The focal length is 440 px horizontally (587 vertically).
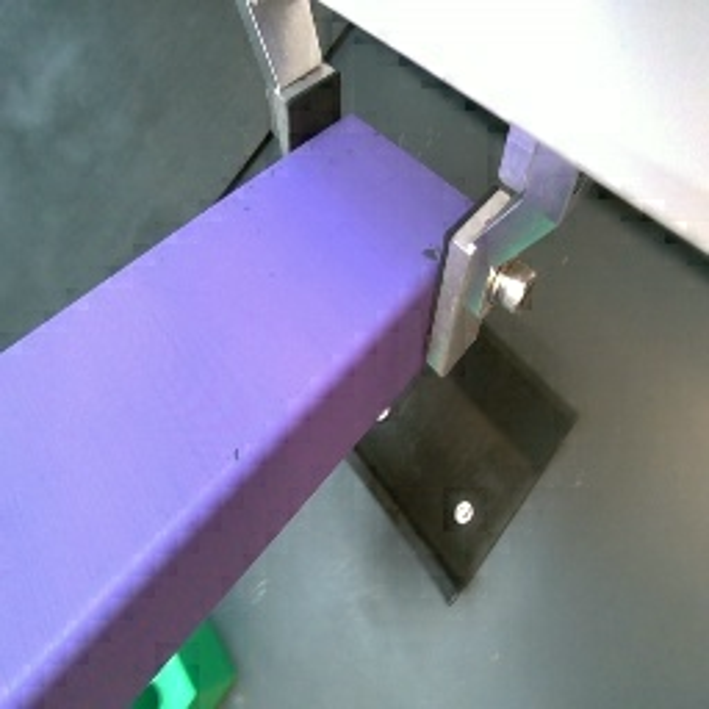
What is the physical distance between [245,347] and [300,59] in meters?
0.084

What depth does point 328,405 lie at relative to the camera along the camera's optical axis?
0.113m

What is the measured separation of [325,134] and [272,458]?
0.098m

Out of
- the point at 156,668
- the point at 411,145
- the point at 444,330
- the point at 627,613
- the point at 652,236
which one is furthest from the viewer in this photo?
the point at 411,145

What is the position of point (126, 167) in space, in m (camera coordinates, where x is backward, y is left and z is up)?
(-0.381, 0.195, 0.126)

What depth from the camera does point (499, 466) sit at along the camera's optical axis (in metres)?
0.280

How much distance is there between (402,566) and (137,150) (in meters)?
0.342

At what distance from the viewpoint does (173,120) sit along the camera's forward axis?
0.385 metres

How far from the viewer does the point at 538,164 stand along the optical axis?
0.344ft

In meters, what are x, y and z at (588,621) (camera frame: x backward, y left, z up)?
(-0.251, -0.142, -0.116)

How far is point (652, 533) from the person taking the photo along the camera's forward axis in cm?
25.2

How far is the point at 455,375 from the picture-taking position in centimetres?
30.0

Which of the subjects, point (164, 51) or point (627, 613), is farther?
point (164, 51)

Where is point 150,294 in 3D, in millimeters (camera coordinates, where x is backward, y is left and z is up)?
(-122, 55, 13)

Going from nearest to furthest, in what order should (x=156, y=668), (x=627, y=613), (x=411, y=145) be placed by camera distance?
(x=156, y=668) < (x=627, y=613) < (x=411, y=145)

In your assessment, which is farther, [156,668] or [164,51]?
[164,51]

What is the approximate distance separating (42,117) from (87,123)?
32mm

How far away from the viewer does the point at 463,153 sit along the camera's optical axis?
0.352 meters

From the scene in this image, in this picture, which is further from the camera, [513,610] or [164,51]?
[164,51]

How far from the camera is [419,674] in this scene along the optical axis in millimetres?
271

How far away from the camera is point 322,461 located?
12.5 cm

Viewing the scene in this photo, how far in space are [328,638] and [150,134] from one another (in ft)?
1.132

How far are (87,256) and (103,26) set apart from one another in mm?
145
